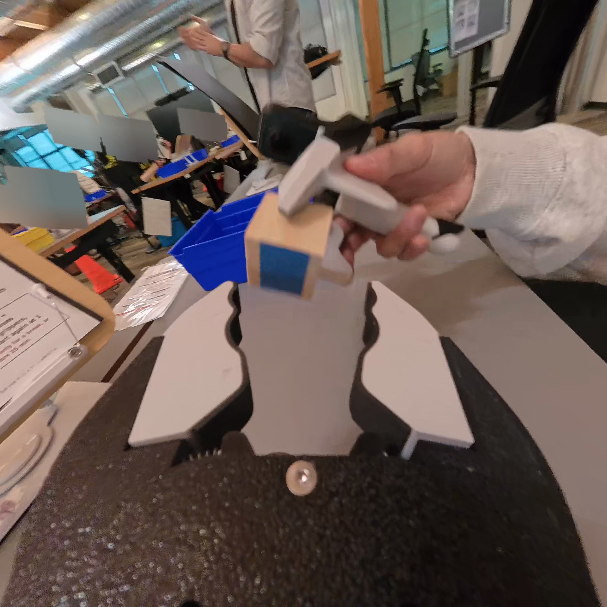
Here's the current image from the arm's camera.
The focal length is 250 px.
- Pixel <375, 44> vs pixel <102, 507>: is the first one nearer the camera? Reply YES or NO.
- NO.
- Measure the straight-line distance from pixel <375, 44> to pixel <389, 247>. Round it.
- I'd say 4.03 meters.
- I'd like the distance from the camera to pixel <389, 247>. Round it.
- About 0.20 meters.
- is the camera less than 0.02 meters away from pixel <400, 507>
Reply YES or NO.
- NO.
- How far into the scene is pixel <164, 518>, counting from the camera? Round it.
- 0.04 meters or so.
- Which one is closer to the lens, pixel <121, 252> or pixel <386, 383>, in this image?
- It looks like pixel <386, 383> is nearer.
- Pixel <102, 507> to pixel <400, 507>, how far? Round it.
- I'd say 0.06 meters.
